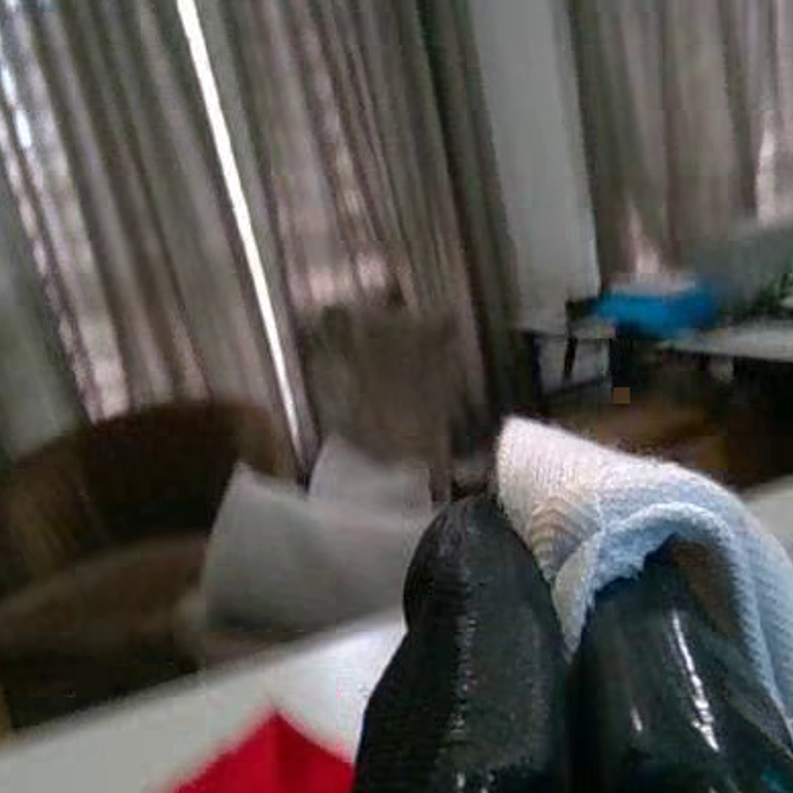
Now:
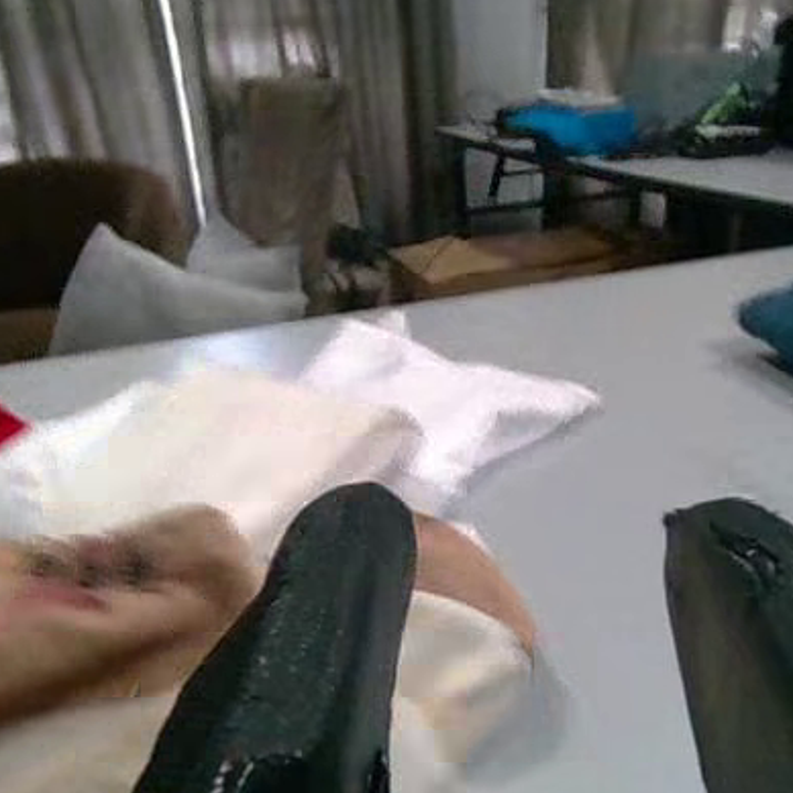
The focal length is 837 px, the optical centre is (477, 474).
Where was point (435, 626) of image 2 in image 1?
out of view
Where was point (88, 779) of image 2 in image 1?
out of view
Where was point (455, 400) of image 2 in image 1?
hidden
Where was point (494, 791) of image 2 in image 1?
out of view
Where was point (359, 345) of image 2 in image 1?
hidden
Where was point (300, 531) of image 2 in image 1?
on the gripper
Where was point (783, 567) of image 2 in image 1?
on the gripper
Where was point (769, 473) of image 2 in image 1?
out of view
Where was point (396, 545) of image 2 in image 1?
on the gripper
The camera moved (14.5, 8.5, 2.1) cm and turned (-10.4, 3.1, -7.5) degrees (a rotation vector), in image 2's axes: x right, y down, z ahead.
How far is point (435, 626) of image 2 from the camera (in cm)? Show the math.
Match in image 1: out of view, so can't triangulate
Depth: about 28.2 cm
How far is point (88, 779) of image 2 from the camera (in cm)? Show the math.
Match in image 1: out of view, so can't triangulate
Depth: about 21.4 cm
